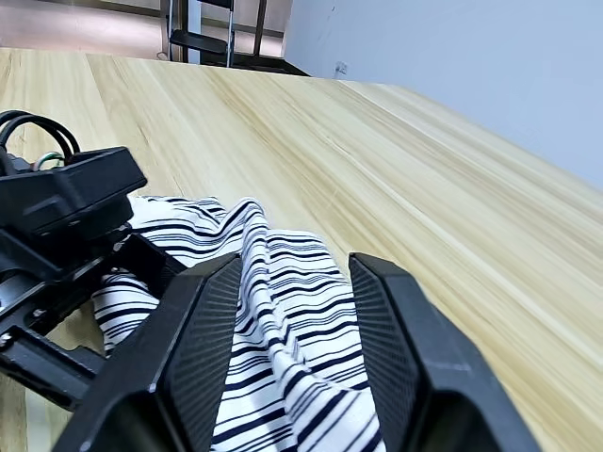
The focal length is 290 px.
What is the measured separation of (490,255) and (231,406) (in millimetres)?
306

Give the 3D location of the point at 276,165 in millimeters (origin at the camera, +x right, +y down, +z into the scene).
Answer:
(-30, -100, 362)

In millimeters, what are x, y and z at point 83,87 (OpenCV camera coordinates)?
(-302, -219, 396)

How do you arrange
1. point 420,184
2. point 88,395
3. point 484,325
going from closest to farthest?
point 88,395
point 484,325
point 420,184

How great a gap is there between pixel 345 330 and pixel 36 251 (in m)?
0.179

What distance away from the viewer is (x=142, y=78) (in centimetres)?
46.4

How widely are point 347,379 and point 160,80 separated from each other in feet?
1.755

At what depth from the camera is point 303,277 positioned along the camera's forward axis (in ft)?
0.765

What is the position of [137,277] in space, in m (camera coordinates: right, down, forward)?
(-0.105, 0.021, 0.184)

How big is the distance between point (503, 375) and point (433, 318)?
0.201m

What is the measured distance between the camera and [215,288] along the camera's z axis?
0.256ft

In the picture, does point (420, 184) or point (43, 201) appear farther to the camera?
point (420, 184)

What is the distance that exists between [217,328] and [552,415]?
24.4 cm

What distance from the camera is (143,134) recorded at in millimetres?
345

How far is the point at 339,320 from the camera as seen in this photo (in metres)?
0.209

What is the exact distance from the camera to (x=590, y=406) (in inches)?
7.95

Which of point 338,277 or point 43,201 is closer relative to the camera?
point 43,201

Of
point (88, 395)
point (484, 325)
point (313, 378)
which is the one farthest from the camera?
point (484, 325)

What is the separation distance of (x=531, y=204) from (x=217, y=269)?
0.530 m

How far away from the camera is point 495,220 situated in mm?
379

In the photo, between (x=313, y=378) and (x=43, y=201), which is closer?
(x=43, y=201)

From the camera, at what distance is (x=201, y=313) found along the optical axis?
0.068 metres

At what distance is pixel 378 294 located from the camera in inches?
2.88
